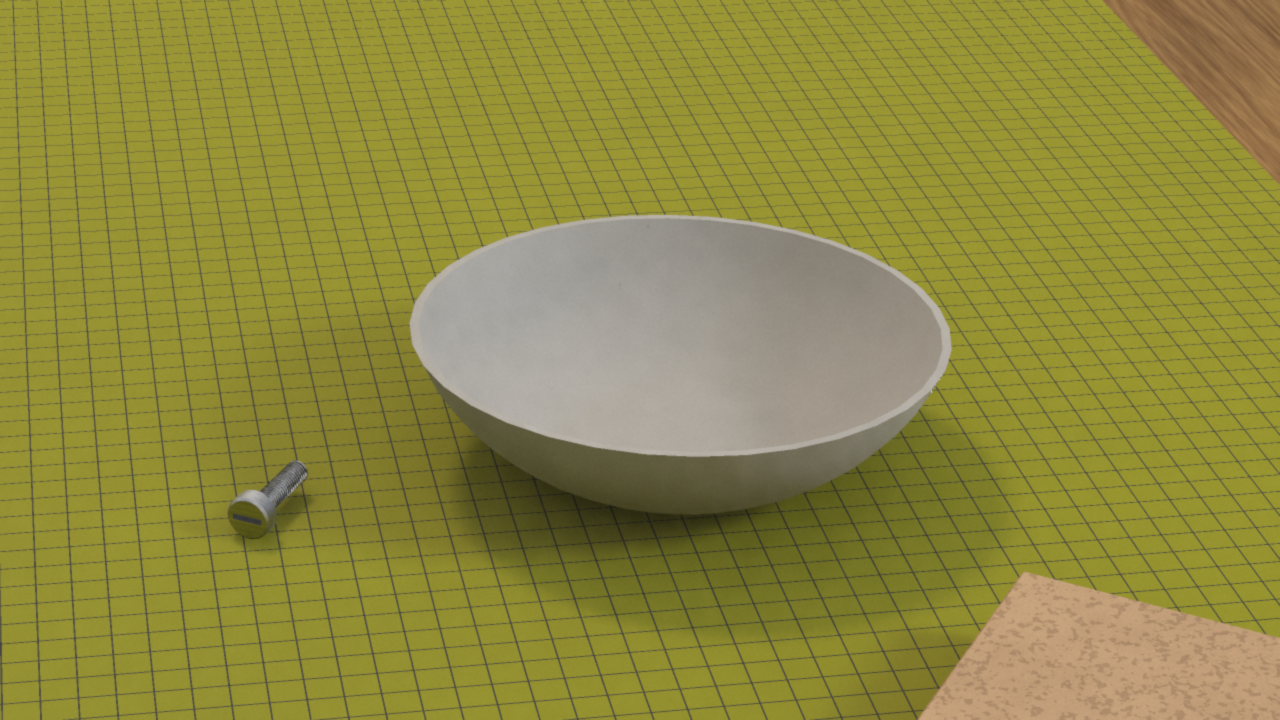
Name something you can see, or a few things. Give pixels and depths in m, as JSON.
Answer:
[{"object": "bolt", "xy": [263, 503], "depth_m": 0.962}]

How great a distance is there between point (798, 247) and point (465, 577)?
201mm

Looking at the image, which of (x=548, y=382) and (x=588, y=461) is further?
(x=548, y=382)

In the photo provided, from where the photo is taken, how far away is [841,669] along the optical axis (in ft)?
2.984

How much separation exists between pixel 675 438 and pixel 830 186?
24.0 cm

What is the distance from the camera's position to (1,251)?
115.7 centimetres

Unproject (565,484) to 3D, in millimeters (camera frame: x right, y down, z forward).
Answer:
(-24, 40, 961)

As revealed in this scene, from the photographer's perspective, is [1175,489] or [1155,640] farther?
[1175,489]

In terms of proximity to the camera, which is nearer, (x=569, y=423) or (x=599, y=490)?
(x=599, y=490)

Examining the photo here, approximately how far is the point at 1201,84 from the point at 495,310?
9.103 ft

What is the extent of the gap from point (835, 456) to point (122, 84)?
0.491 meters

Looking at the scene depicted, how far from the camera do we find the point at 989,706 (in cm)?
84.6

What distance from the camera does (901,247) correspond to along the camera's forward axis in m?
1.186

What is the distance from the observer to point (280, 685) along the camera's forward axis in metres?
0.892

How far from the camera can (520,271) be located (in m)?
1.066

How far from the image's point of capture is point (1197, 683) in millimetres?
860

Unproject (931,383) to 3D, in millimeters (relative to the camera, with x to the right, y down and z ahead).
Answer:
(95, 8, 975)

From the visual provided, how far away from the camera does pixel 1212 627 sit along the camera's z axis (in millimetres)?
888
